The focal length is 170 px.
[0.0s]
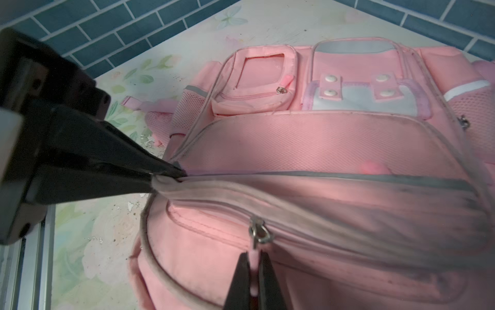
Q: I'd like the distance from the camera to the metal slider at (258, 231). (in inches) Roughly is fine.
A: Around 4 inches.
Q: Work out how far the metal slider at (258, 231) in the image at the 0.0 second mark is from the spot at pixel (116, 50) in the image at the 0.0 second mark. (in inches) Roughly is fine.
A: Around 26 inches.
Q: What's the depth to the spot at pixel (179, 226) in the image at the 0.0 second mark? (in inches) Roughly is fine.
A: Around 5 inches.
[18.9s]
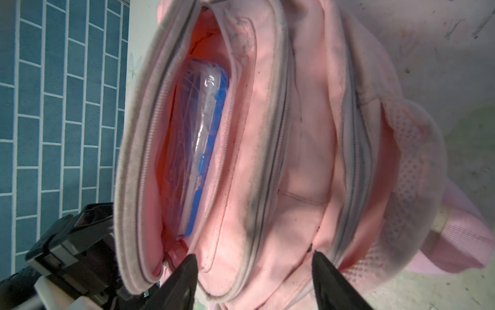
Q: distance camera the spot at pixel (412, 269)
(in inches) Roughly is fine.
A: Around 5 inches.
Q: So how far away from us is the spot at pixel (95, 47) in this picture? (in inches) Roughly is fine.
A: Around 21 inches.
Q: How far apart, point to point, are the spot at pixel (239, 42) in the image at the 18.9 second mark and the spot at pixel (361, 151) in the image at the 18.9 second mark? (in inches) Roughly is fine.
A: Around 4 inches.
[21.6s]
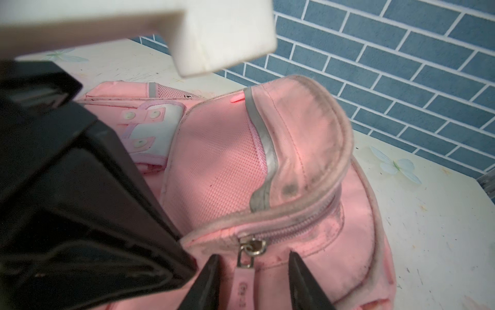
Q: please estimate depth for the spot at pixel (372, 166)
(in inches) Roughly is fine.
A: Around 15 inches.
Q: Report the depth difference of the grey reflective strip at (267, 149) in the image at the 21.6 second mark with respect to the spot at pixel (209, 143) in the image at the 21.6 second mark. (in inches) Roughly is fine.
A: Around -1 inch.
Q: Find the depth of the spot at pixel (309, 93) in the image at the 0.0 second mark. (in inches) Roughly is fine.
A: Around 9 inches.
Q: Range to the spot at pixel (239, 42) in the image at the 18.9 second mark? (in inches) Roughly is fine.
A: Around 5 inches.
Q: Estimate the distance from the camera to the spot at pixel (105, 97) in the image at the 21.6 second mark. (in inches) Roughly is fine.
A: Around 11 inches.
